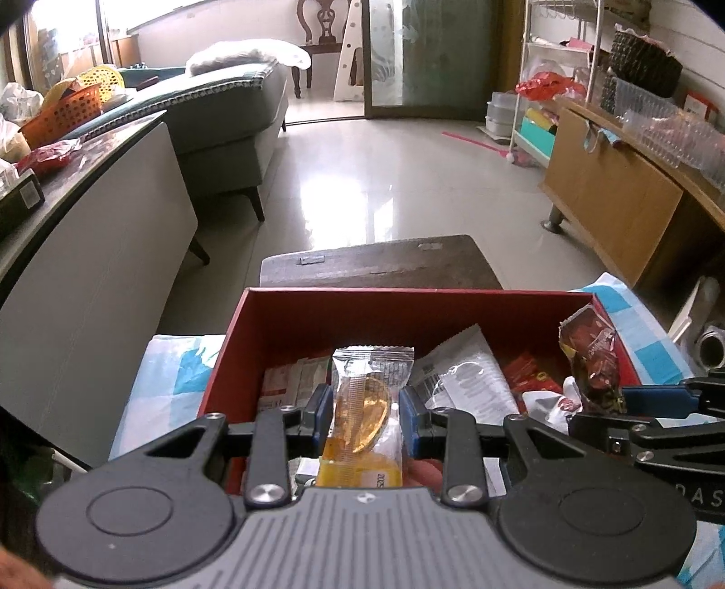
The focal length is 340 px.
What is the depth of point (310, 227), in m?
0.89
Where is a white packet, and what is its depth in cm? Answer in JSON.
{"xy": [471, 385], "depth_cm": 21.1}
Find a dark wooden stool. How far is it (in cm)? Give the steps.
Location: (381, 267)
Endpoints: (263, 260), (488, 262)
Apparent size = √((488 − 263)² + (262 − 260)²) = 225 px
Real size ≈ 28.0 cm
Depth = focal length × real size ÷ apparent size = 340 × 28.0 ÷ 225 = 42.3 cm
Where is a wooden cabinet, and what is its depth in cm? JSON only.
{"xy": [625, 213], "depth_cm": 49.9}
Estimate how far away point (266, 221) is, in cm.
90.9
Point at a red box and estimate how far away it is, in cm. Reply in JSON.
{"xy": [408, 308], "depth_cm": 24.6}
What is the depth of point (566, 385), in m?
0.20
